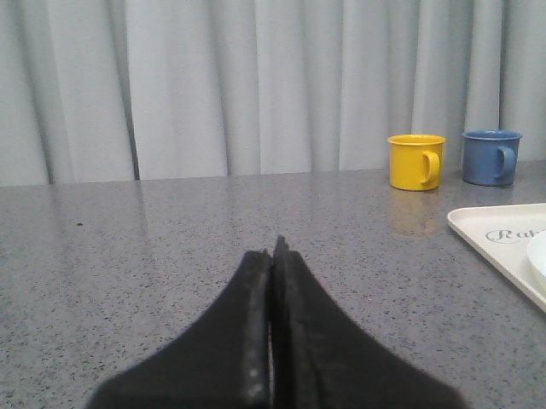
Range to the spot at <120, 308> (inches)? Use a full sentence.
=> The spot at <120, 308> appears at a camera distance of 12.9 inches.
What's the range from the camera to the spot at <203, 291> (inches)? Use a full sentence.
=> The depth of the spot at <203, 291> is 13.6 inches.
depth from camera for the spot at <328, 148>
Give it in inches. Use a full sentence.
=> The distance between the lens and the spot at <328, 148> is 28.1 inches.
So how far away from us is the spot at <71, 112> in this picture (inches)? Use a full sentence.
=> The distance from the camera to the spot at <71, 112> is 26.7 inches.
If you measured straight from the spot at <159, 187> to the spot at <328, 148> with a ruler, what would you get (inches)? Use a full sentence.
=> Measured point to point, the spot at <159, 187> and the spot at <328, 148> are 11.3 inches apart.
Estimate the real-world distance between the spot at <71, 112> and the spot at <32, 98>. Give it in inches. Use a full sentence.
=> The straight-line distance between the spot at <71, 112> and the spot at <32, 98> is 2.7 inches.
